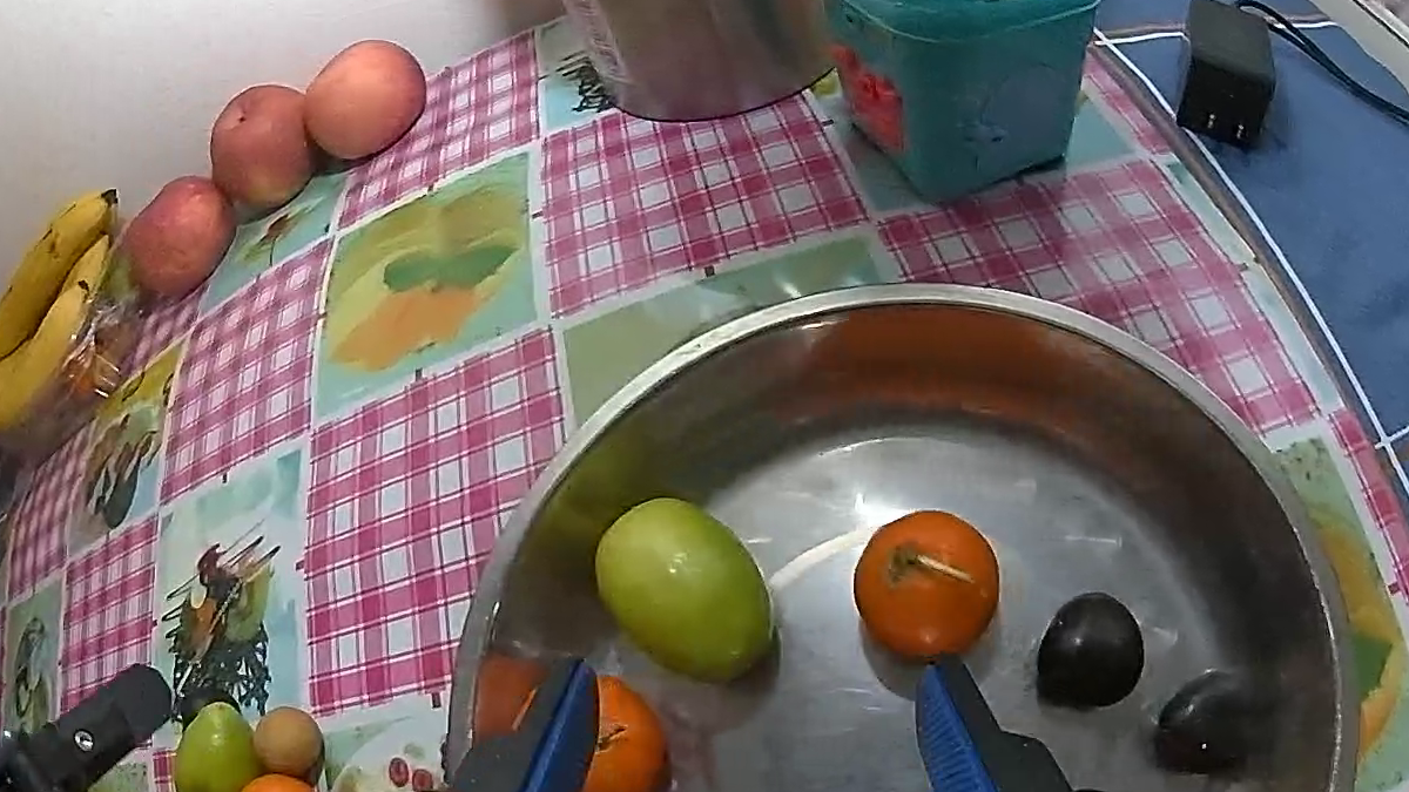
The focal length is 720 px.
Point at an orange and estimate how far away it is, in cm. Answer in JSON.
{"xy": [928, 584], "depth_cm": 16.6}
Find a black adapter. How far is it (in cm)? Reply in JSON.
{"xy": [1227, 87], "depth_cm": 20.9}
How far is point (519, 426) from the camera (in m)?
0.247
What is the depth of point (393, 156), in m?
0.345
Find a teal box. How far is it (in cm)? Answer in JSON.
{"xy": [961, 66], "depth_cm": 18.5}
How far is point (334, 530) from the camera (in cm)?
25.0
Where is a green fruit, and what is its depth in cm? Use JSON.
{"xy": [680, 584], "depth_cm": 17.5}
